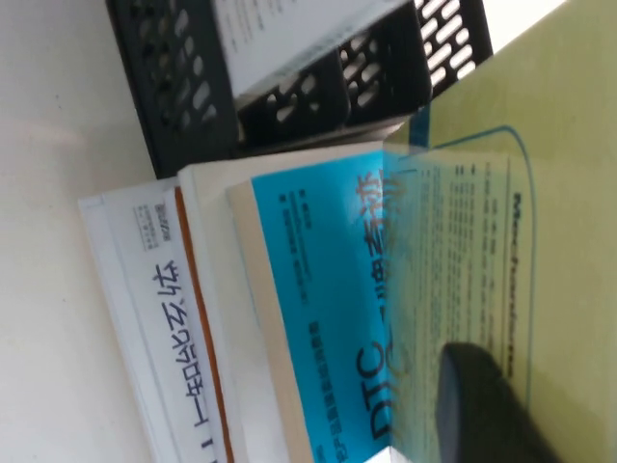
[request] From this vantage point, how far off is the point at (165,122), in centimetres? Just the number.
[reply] 35.5
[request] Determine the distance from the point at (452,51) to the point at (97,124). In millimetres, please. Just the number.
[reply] 270
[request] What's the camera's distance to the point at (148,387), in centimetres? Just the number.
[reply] 36.1
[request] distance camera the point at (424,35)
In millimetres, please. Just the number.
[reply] 457
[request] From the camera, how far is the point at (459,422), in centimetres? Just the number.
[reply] 8.2
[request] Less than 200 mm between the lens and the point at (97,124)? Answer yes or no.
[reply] No
